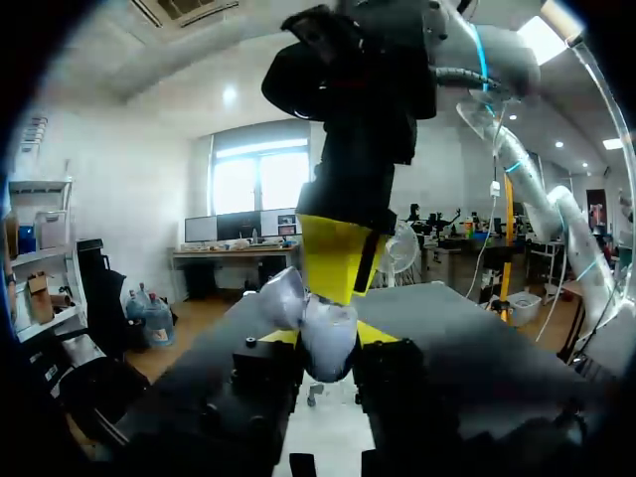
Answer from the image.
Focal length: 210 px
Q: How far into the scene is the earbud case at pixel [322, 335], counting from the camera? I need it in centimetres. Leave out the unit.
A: 8.5
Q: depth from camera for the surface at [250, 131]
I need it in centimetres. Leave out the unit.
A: 276.1
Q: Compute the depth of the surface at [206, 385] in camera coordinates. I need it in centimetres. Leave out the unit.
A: 22.4
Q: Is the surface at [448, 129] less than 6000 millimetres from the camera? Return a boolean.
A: True
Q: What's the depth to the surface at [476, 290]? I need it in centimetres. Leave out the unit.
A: 135.3
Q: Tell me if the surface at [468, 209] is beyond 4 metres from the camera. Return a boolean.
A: False
